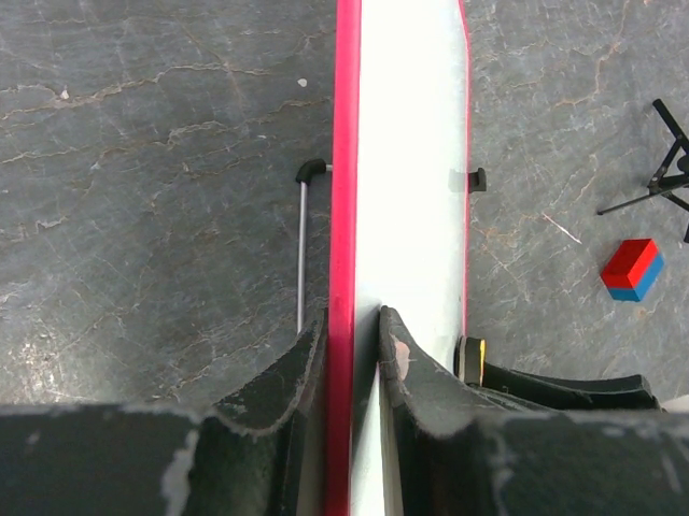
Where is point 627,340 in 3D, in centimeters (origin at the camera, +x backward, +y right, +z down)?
(-53.1, 33.2, 9.7)

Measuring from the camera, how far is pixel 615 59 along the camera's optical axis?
0.53m

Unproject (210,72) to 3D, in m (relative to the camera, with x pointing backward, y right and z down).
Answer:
(-0.324, -0.093, -0.129)

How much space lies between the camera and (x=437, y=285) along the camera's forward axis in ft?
0.84

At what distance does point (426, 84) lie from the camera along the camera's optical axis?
219 millimetres

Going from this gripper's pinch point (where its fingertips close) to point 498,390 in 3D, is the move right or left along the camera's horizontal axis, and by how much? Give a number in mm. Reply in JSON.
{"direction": "right", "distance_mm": 112}

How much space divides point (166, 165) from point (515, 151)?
32.3cm

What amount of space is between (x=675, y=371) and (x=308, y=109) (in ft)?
1.86

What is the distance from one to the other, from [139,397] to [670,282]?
24.23 inches

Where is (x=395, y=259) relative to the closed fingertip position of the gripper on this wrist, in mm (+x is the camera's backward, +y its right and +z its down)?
(-15, 15, -19)

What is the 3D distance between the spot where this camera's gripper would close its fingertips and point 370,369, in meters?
0.02

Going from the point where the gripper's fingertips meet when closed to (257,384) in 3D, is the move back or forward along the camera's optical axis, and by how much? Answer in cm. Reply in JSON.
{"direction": "back", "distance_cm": 6.0}

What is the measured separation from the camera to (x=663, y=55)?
0.58m

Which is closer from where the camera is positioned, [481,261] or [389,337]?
[389,337]

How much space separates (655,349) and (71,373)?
0.61 metres

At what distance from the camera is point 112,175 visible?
0.972 ft

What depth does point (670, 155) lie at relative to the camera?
21.46 inches

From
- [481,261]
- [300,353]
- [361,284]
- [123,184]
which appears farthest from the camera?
[481,261]

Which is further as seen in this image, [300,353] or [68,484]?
[300,353]

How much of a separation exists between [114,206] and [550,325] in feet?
1.35

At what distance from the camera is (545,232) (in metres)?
0.47

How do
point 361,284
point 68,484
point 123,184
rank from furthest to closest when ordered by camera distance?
point 123,184 → point 361,284 → point 68,484

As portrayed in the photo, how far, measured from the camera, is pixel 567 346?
0.48 m

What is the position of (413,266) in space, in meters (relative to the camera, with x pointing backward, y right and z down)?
(-0.194, 0.029, 0.003)

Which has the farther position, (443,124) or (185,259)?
(185,259)

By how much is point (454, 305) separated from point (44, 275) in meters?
0.26

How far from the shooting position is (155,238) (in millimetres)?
307
